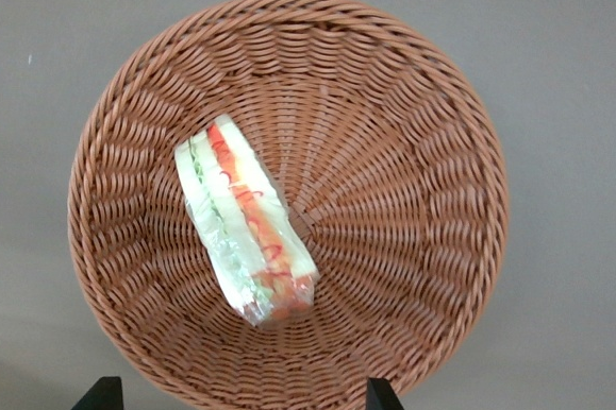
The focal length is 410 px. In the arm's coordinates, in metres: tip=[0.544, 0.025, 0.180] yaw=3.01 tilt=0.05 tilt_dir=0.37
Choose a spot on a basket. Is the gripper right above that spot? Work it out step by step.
Basket: at (371, 130)
Going straight down, the gripper lands at: (261, 322)
Offset right in the image ≈ 0.076 m
Offset up in the image ≈ 0.112 m
Image right, in the arm's axes = (cos(yaw), sin(yaw)) = (cos(3.01), sin(3.01)) = (-0.991, 0.131)
Image up, in the arm's axes = (-sin(yaw), cos(yaw)) = (-0.131, -0.991)
Move = offset right × image right + offset up × image up = 0.076 × (-0.991, 0.131) + 0.112 × (-0.131, -0.991) = (-0.090, -0.101) m
New position = tip + move = (0.544, 0.025) + (-0.090, -0.101) = (0.454, -0.076) m
Distance to move = √((-0.090)² + (-0.101)²) = 0.135 m
Lined up (within 0.02 m)? 0.135 ≥ 0.02, so no
